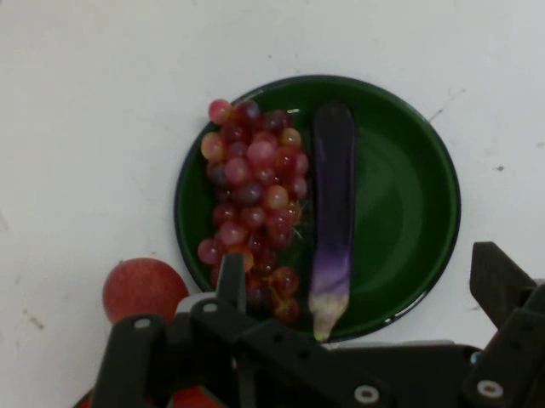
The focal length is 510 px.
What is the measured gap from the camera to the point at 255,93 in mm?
436

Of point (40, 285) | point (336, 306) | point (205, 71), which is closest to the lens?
point (336, 306)

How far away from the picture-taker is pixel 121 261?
42.4cm

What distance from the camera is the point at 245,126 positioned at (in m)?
0.409

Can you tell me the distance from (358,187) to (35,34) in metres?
0.355

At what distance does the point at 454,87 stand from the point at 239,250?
0.792ft

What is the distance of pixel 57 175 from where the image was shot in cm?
45.7

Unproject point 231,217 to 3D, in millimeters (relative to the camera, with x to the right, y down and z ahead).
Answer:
(-32, 11, 388)

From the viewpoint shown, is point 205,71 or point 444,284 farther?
point 205,71

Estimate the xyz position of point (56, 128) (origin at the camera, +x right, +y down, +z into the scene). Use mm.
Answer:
(-198, -68, 475)

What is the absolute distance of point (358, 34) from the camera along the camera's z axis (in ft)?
1.586

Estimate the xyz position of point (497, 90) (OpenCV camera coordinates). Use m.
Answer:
(0.195, -0.098, 0.451)

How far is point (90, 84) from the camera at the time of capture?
0.489 meters

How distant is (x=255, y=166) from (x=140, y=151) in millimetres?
132

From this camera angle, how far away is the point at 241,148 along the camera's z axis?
1.287 ft

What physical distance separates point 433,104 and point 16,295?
1.258ft

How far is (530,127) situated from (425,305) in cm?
17.9

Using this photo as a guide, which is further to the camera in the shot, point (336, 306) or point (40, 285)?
point (40, 285)

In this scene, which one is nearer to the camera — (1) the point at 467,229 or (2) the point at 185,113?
(1) the point at 467,229

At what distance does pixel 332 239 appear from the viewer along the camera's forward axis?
0.381 meters

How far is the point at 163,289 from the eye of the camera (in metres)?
0.366

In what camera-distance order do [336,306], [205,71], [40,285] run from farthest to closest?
[205,71] → [40,285] → [336,306]

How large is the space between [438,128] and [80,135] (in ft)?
1.041
